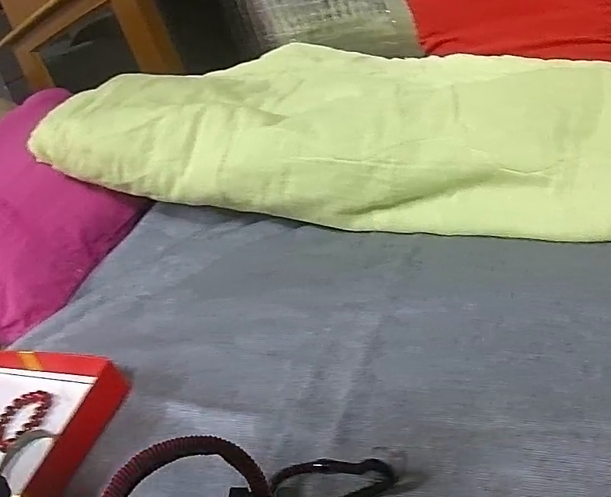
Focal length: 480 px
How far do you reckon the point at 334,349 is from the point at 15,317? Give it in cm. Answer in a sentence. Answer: The real-world distance between the point at 334,349 and the point at 15,317 is approximately 37.4 cm.
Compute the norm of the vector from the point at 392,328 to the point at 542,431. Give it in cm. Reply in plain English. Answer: Straight-line distance, the point at 392,328 to the point at 542,431: 12.4 cm.
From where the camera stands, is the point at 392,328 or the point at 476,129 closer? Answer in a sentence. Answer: Between the point at 392,328 and the point at 476,129, the one closer to the camera is the point at 392,328.
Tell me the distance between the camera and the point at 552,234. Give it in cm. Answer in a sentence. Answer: The camera sees the point at 552,234 at a depth of 34.7 cm.
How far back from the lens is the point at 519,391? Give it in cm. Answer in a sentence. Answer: From the viewpoint of this photo, the point at 519,391 is 23.3 cm away.
